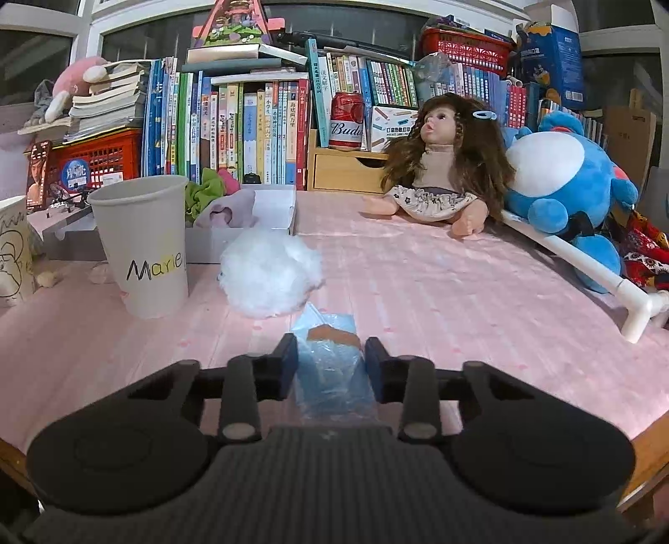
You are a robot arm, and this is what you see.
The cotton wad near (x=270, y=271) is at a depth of 20.2 cm.
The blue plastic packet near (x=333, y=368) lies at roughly 12.1 cm from the camera.
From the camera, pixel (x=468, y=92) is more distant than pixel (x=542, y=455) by 51.5 cm.
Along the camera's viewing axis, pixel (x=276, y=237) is 22.6 cm out.
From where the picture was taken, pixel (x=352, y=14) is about 65.8 cm away.
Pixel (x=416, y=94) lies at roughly 59.3 cm from the camera.
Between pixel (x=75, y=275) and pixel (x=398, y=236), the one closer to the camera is pixel (x=75, y=275).
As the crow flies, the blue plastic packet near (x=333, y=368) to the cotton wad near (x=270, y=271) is 9.8 cm.
